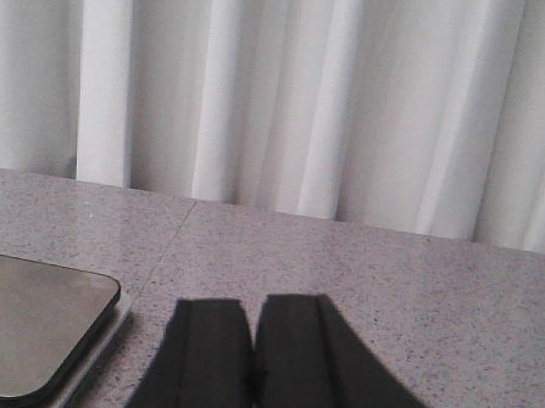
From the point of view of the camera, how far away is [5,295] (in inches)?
16.14

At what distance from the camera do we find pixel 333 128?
0.68 m

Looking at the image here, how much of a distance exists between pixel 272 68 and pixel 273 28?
0.04 metres

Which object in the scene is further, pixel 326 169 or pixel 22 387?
pixel 326 169

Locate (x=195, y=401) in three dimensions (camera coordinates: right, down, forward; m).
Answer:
(-0.010, 0.026, 0.080)

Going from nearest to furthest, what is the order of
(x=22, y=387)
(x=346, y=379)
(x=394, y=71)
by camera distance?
(x=346, y=379)
(x=22, y=387)
(x=394, y=71)

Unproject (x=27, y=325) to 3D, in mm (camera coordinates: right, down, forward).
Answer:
(-157, 78, 382)

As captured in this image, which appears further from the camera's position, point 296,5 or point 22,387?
point 296,5

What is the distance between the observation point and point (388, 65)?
2.226ft

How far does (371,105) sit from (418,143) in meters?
0.07

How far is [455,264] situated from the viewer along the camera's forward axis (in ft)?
2.12

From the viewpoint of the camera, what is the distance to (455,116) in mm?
668

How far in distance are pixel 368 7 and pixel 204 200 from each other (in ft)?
0.95

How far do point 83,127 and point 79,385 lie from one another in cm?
41.8

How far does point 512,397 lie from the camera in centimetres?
44.8

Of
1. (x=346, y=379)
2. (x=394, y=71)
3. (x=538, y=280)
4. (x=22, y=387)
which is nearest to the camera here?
(x=346, y=379)

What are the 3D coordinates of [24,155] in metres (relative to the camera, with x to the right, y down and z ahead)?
(-0.310, -0.061, 0.738)

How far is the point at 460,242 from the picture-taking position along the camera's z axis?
0.70m

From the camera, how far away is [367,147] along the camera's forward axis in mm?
713

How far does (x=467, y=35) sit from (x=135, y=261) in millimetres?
414

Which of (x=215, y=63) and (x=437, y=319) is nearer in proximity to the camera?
(x=437, y=319)

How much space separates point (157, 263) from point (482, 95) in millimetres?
386

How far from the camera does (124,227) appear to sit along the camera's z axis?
61.9cm
